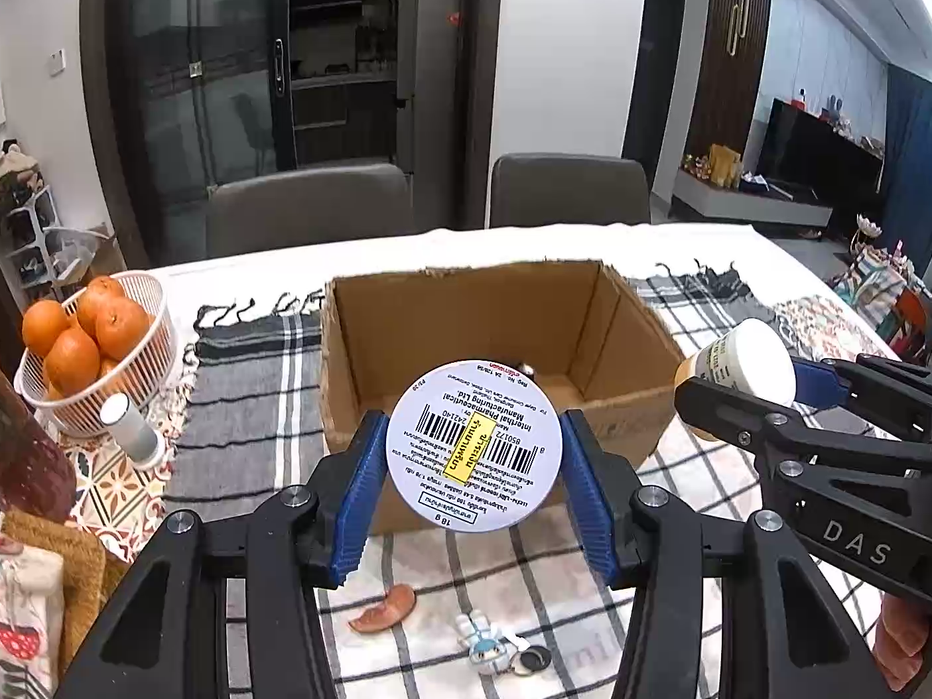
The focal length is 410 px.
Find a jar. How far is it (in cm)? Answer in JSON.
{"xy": [743, 370], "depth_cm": 12.3}
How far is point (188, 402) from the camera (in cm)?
36.5
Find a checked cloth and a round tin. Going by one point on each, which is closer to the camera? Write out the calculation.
Checked cloth: at (246, 396), depth ≈ 38.4 cm
Round tin: at (476, 446), depth ≈ 10.5 cm
Depths: 10.5 < 38.4
Answer: round tin
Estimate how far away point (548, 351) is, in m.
0.40
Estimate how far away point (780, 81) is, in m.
2.13
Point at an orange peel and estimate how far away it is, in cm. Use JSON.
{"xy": [385, 602], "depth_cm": 23.7}
